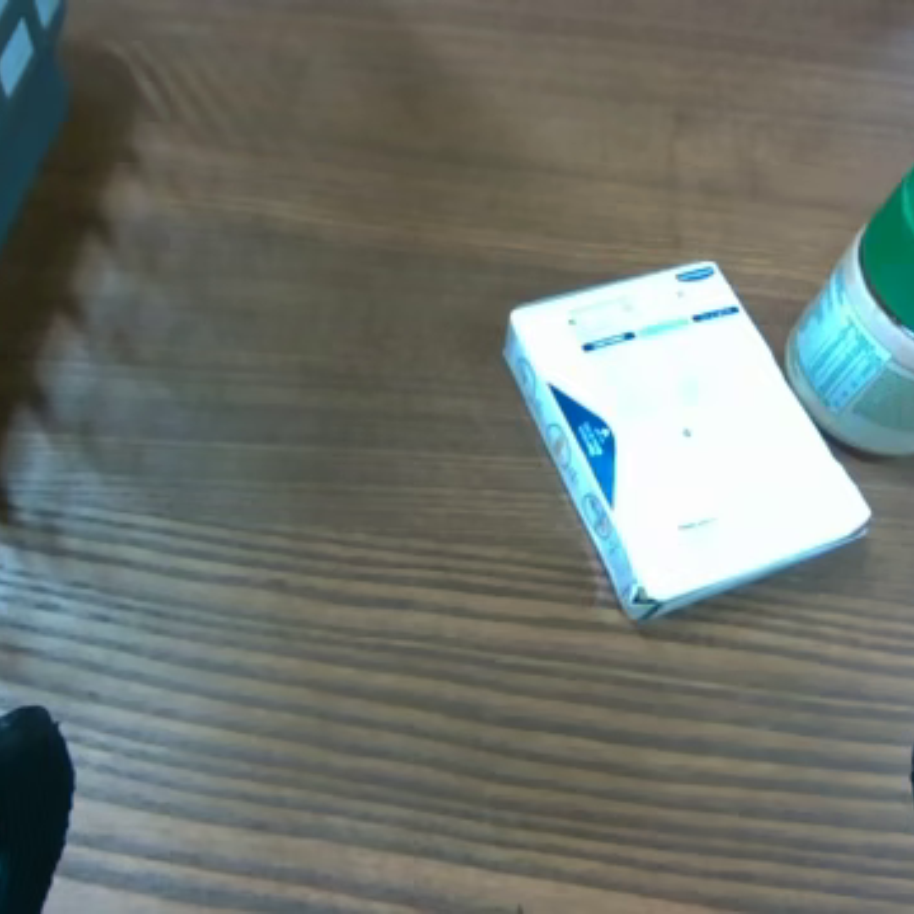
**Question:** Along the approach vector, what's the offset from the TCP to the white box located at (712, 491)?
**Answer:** Approximately 0.152 meters.

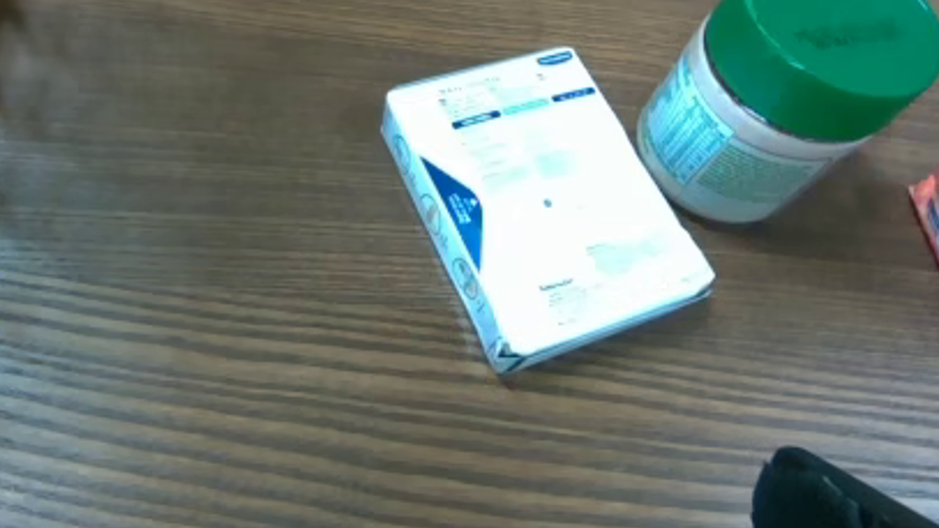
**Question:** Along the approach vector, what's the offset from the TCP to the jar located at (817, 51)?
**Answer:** Approximately 0.156 meters.

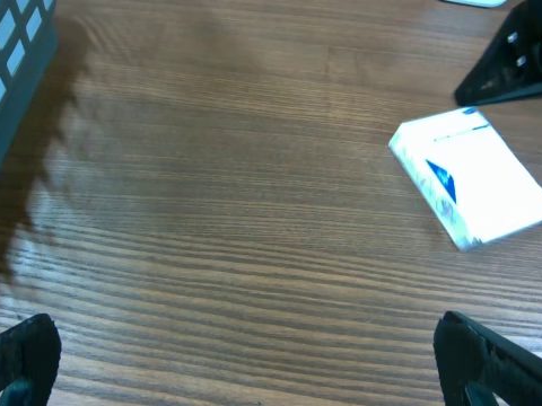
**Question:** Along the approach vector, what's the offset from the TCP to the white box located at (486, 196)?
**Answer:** Approximately 0.174 meters.

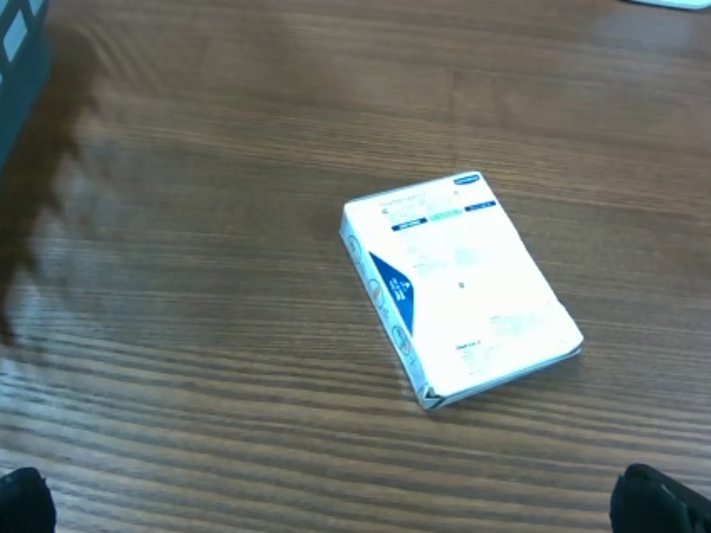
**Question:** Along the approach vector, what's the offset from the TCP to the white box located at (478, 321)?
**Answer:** Approximately 0.150 meters.

